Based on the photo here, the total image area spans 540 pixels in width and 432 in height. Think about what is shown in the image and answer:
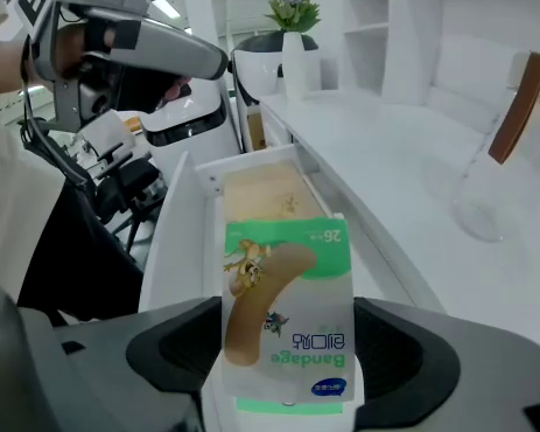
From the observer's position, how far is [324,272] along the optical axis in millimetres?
80

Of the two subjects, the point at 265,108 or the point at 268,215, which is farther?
the point at 265,108

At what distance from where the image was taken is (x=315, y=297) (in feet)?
0.251

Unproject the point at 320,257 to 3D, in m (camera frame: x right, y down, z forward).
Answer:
(0.024, 0.020, 0.083)

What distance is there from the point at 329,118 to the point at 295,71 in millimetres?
255

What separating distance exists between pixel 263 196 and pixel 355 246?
17.7cm

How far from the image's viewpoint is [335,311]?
0.073 m

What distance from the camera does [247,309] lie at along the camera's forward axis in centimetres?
8.0

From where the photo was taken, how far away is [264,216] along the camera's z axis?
27.5cm

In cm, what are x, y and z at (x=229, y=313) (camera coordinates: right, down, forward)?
(-2.1, 4.8, 8.2)

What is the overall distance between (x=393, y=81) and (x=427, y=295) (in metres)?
0.618

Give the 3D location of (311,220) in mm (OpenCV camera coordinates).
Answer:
(22, 2, 91)

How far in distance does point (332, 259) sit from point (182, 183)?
0.287 metres

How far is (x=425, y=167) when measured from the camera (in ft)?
0.593

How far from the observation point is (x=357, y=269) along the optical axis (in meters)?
0.235

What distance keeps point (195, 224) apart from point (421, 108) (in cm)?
73.9

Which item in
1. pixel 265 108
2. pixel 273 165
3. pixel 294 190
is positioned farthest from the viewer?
pixel 265 108

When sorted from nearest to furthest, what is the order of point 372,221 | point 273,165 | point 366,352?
point 366,352 < point 372,221 < point 273,165

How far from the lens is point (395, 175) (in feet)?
0.580

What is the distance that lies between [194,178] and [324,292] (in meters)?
0.348

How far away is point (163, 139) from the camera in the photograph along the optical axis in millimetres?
904

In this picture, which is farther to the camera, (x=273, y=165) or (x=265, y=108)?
(x=265, y=108)

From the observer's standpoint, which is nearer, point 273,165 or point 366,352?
point 366,352
